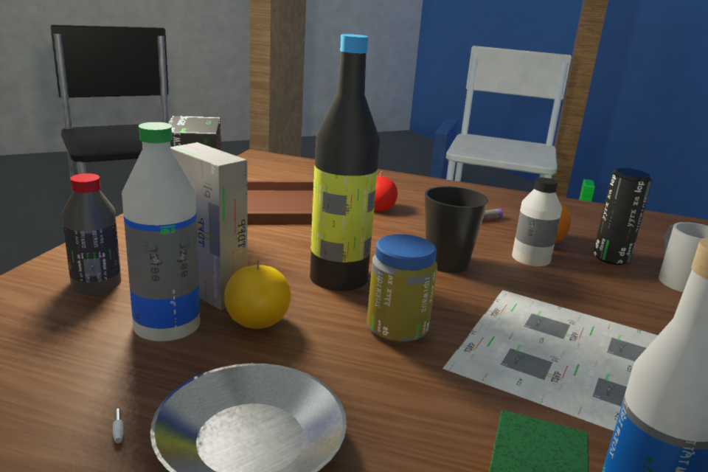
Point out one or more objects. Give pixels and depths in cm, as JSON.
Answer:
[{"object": "plug", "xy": [118, 428], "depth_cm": 49.9}, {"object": "jar", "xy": [402, 287], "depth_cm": 62.8}]

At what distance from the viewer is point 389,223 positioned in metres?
0.982

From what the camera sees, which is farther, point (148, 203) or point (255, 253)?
point (255, 253)

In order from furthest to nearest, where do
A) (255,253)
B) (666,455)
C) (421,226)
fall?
(421,226) → (255,253) → (666,455)

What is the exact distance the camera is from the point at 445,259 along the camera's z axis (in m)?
0.819

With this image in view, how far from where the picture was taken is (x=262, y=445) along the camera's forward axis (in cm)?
49.8

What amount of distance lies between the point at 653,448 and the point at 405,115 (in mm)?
4569

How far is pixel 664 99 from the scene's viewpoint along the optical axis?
2.954 m

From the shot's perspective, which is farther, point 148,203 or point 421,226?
point 421,226

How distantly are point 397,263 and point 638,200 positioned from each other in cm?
42.7

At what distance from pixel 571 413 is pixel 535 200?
35.3 cm

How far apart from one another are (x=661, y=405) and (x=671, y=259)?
521 millimetres

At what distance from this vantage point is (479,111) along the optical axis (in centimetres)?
412.7

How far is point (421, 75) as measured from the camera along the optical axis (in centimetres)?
464.8

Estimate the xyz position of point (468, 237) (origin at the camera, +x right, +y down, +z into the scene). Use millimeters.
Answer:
(152, 1, 805)

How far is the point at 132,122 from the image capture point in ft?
12.583

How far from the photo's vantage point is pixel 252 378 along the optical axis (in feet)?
1.833

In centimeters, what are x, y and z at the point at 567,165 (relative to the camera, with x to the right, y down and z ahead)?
(100.5, -33.2, 287.0)
